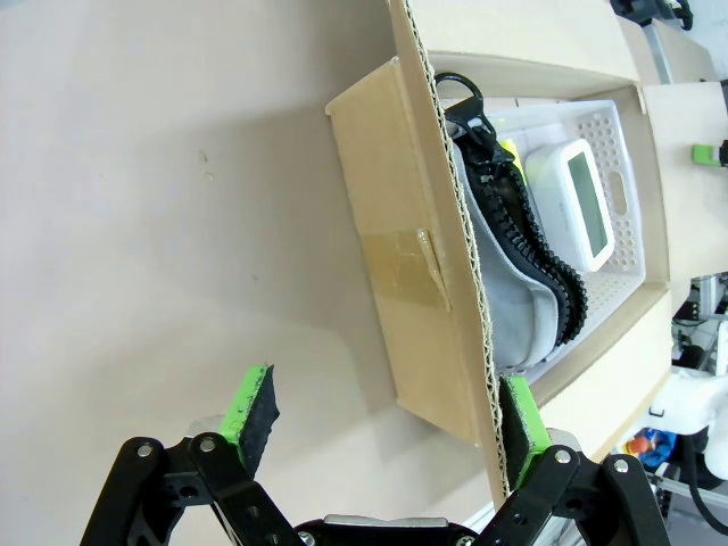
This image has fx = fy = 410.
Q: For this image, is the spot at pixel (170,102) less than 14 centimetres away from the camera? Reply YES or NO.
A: NO
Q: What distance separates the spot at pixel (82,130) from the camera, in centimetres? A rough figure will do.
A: 21 centimetres
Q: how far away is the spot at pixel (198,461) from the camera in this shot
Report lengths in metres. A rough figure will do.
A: 0.09 metres
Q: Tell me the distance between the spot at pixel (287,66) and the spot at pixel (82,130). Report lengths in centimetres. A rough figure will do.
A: 16 centimetres
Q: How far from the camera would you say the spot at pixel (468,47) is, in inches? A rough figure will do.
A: 9 inches
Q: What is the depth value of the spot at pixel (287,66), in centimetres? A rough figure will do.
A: 29 centimetres
